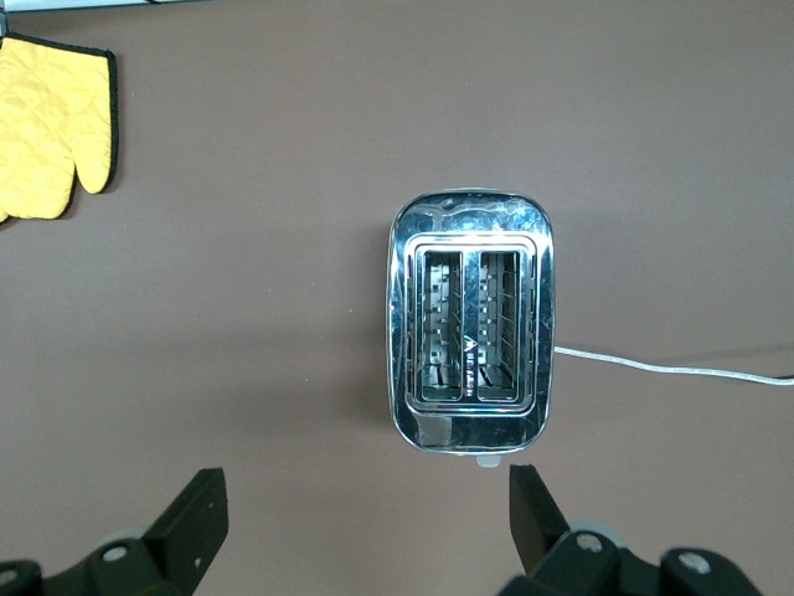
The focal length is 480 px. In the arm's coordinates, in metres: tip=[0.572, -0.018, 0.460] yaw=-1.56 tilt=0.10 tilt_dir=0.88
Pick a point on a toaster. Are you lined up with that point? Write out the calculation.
Toaster: pixel (472, 337)
Going straight down, the gripper lands at: (408, 347)
Gap right in the picture ≈ 0.060 m
Gap up in the picture ≈ 0.007 m
Picture right, in the arm's axes = (cos(yaw), sin(yaw)) = (cos(-1.56), sin(-1.56)) = (0.011, -1.000)
Picture up, in the arm's axes = (-sin(yaw), cos(yaw)) = (1.000, 0.011)
Move = gap right × picture right + gap up × picture up = 0.060 × (0.011, -1.000) + 0.007 × (1.000, 0.011) = (0.008, -0.060) m
Goal = tip + move = (0.572, -0.018) + (0.008, -0.060) = (0.580, -0.078) m
Length of the move = √(0.008² + (-0.060)²) = 0.061 m
Lined up (within 0.02 m)? 0.061 ≥ 0.02, so no
